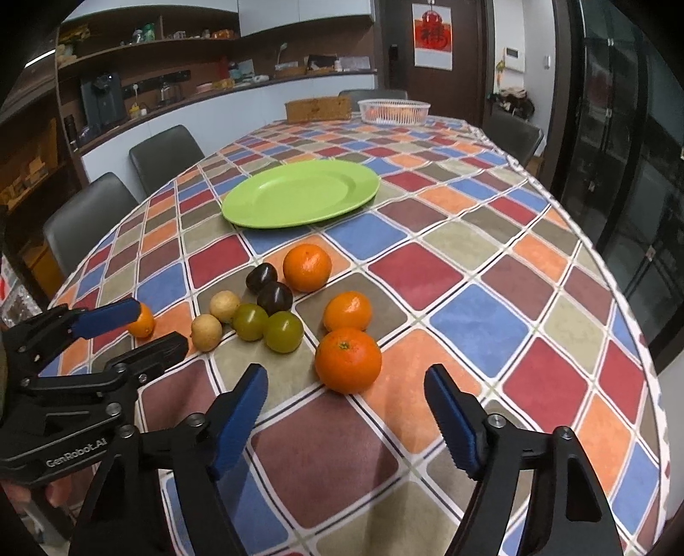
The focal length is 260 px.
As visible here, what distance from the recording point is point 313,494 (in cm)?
11.6

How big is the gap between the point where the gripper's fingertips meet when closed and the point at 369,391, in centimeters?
4.2

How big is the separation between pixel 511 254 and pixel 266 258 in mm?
263

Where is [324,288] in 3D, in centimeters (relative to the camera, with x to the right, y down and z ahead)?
(-1.9, -0.6, 22.6)

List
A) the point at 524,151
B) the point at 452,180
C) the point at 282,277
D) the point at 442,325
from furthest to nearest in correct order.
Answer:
the point at 524,151, the point at 452,180, the point at 282,277, the point at 442,325

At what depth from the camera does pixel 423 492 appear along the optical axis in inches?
4.42

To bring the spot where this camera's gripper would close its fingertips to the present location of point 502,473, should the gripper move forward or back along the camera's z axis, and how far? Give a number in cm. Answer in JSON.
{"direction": "back", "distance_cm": 8.1}

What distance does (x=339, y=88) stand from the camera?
1524 mm

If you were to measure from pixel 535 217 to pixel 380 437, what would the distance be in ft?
1.20

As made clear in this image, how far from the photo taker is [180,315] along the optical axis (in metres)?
0.21

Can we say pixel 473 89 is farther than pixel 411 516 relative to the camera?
Yes

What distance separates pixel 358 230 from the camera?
0.933 feet

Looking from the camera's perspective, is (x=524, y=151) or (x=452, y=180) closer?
(x=452, y=180)

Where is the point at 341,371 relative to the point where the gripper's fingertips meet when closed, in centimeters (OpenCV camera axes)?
(-0.3, 0.6, 1.5)

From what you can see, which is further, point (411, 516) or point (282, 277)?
point (282, 277)

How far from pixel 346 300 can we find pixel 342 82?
2.05 m

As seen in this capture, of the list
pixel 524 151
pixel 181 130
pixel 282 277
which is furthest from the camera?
pixel 181 130

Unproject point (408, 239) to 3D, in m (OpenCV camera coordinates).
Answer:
(0.066, -0.058, 0.268)

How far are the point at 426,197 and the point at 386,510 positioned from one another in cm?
35.4

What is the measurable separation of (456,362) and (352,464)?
98 mm

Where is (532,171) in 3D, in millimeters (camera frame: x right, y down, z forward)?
(1381, -916, 1434)

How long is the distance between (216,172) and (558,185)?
2037 millimetres

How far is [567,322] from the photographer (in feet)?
0.59

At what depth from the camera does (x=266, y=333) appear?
0.18m

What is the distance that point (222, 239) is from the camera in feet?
0.97

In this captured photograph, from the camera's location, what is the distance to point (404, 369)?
169 millimetres

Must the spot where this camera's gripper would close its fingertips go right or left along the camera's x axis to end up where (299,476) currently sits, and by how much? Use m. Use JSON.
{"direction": "left", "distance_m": 0.028}
